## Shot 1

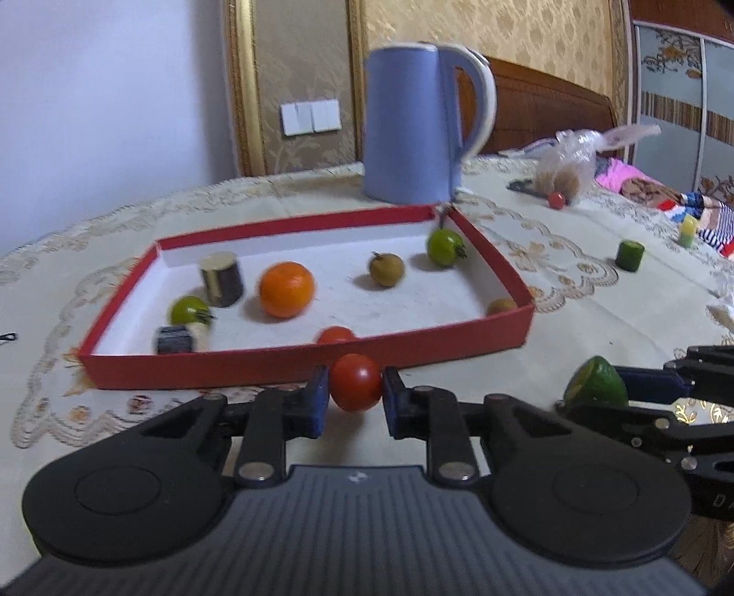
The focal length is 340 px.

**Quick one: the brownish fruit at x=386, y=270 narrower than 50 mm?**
yes

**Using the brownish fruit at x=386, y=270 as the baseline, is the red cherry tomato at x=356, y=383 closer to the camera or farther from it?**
closer

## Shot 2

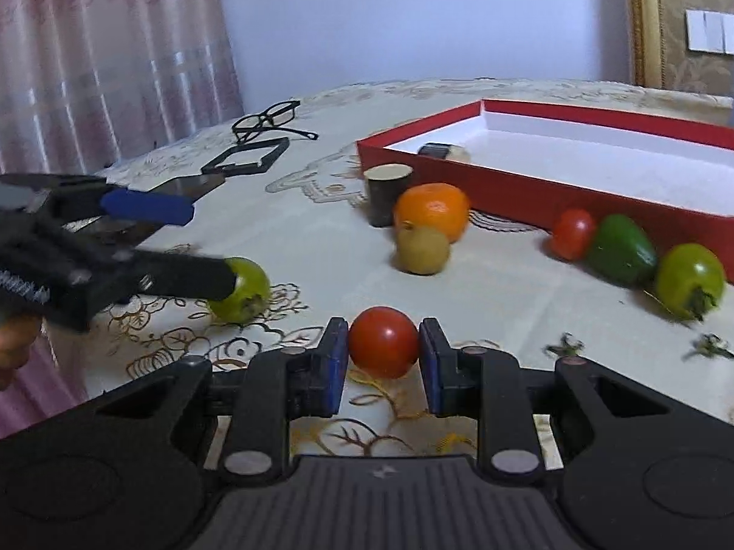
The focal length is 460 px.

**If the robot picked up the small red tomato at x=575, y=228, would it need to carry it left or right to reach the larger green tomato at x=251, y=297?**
left

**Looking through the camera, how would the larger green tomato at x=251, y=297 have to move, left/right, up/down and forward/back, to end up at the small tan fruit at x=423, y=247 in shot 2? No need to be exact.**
85 mm right / 23 mm up / 22 mm forward

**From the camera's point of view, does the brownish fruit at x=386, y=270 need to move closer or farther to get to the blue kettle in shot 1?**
farther

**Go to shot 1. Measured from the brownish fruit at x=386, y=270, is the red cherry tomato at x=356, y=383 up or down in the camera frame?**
down

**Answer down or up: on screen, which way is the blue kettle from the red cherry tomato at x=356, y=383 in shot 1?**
up

